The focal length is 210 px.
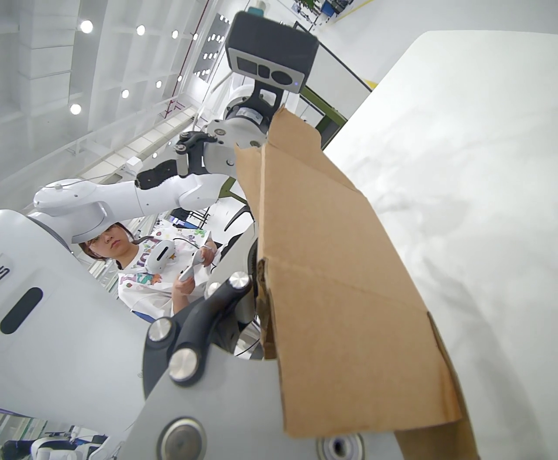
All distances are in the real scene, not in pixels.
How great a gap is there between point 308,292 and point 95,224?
597 millimetres

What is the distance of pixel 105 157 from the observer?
16.201 feet

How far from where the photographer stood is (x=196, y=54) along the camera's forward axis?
5608 millimetres

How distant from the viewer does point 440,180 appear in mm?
254

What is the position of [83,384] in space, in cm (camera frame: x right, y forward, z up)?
(-31.0, 29.8, -27.0)

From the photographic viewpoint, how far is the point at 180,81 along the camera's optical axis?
600.4 centimetres

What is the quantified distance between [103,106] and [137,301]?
574.2cm

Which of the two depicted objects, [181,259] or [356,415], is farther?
[181,259]

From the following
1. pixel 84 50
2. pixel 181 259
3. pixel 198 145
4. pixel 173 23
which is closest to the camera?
pixel 198 145

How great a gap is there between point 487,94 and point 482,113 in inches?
1.17

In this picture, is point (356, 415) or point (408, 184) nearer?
point (356, 415)

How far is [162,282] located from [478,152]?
3.243 ft

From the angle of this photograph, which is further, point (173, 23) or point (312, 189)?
point (173, 23)

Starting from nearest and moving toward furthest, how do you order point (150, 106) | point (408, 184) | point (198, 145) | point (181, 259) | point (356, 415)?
point (356, 415), point (198, 145), point (408, 184), point (181, 259), point (150, 106)

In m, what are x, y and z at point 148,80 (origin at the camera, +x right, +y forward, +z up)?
(-3.283, 5.163, 3.547)

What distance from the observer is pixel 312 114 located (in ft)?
3.862

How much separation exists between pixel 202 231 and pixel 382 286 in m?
1.085

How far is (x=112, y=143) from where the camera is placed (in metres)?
5.125

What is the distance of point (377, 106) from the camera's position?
463 mm

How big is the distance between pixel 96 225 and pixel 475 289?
67.7 centimetres

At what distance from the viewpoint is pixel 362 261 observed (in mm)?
82

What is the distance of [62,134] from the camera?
12.884ft

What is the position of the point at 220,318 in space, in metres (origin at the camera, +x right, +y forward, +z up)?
(-0.019, 0.071, -0.035)
